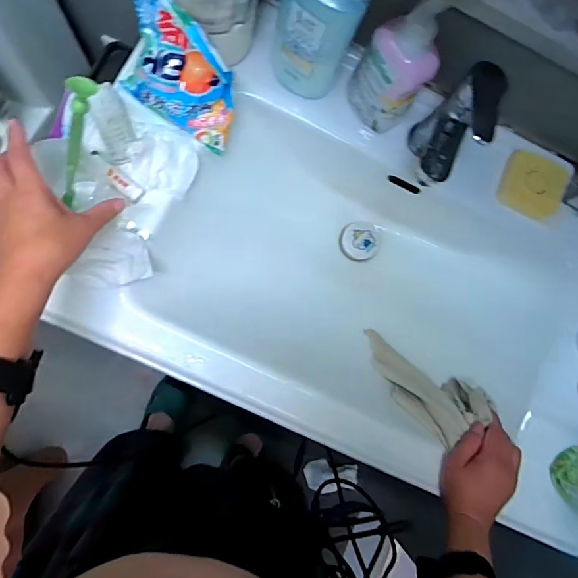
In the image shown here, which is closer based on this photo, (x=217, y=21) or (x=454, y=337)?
(x=217, y=21)

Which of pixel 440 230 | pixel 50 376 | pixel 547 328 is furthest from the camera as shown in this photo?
pixel 50 376

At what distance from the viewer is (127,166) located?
57.1 centimetres

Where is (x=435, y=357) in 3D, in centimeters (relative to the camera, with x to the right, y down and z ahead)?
(23.4, 10.6, 73.9)

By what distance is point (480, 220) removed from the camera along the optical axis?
2.250ft

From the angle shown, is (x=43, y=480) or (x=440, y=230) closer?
(x=440, y=230)

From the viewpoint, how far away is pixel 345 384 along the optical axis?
2.216ft

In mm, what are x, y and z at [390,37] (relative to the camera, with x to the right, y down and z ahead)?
(114, -282, 491)

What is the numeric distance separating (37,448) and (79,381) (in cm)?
18.2

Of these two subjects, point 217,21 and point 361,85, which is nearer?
point 217,21

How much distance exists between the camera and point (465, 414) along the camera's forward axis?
61.5 cm

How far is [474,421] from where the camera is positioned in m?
0.604

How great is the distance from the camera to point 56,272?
1.371ft

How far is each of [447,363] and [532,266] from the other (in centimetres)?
19.5

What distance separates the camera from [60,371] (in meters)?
1.252

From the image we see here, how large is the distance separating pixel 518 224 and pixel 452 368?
241mm

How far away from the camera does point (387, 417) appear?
0.635 meters

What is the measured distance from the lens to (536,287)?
0.658m

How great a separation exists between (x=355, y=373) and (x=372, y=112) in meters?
0.373

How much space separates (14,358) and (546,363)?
2.129 feet

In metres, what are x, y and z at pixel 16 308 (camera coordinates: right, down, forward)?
(-0.222, 0.014, 0.387)

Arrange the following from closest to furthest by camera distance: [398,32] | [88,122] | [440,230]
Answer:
[398,32], [88,122], [440,230]
